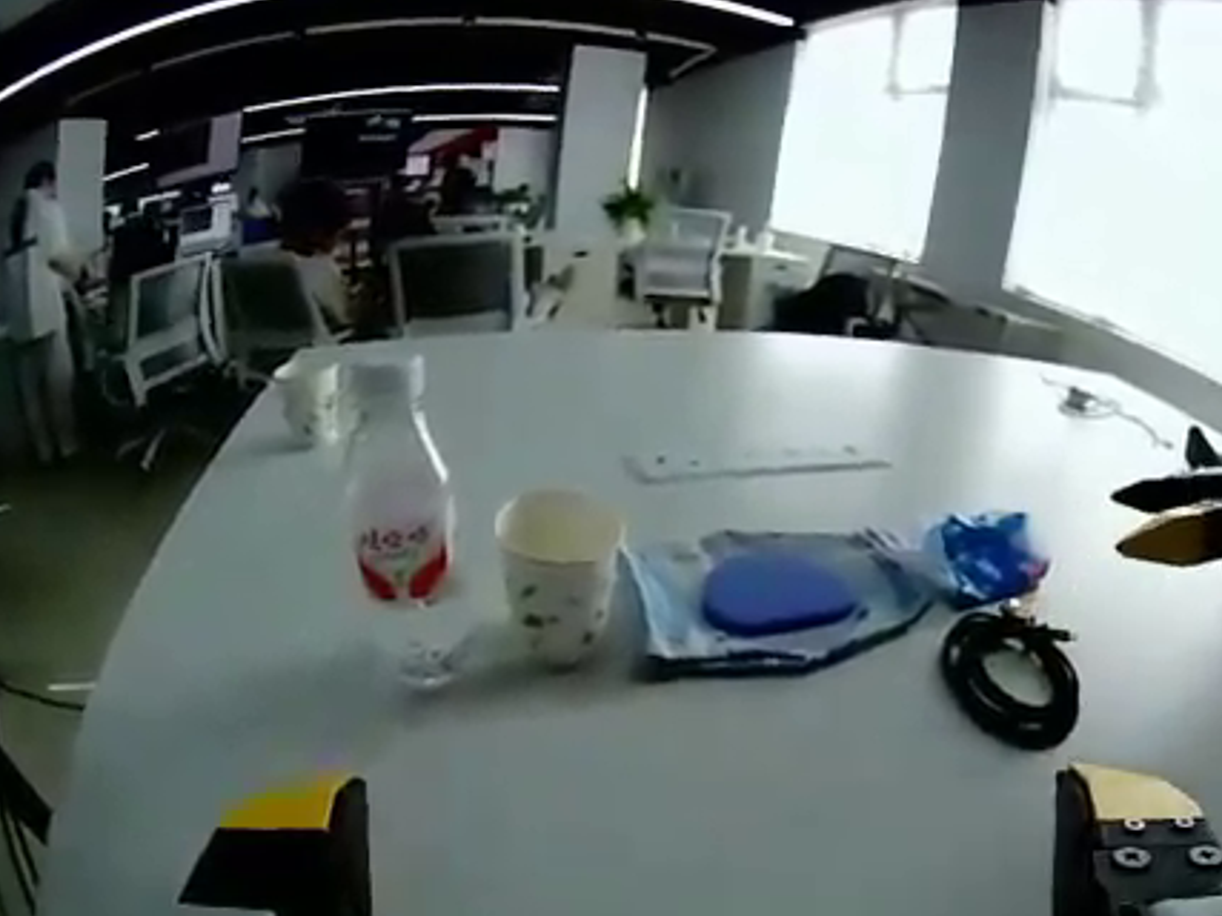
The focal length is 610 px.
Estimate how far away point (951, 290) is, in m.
2.778
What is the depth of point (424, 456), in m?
0.251
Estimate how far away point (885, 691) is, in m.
0.342
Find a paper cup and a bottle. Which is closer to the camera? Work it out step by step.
Paper cup: at (559, 536), depth ~ 34.0 cm
Bottle: at (399, 499), depth ~ 24.5 cm
Compare the depths: 24.5 < 34.0
Answer: bottle
